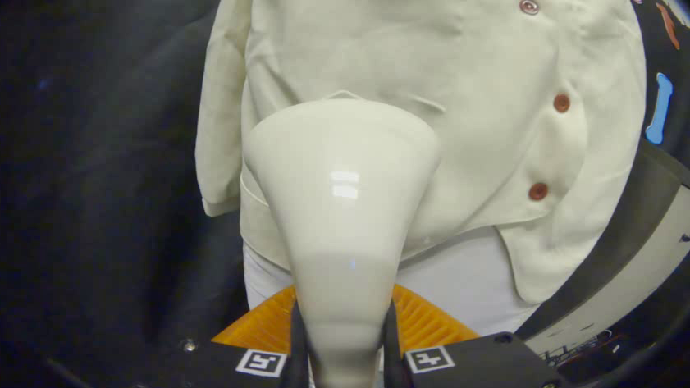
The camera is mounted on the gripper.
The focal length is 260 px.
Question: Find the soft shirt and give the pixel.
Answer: 424,33

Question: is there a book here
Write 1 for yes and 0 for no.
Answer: 0

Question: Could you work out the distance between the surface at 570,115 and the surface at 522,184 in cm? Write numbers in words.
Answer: seven centimetres

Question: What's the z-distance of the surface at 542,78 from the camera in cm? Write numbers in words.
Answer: eleven centimetres

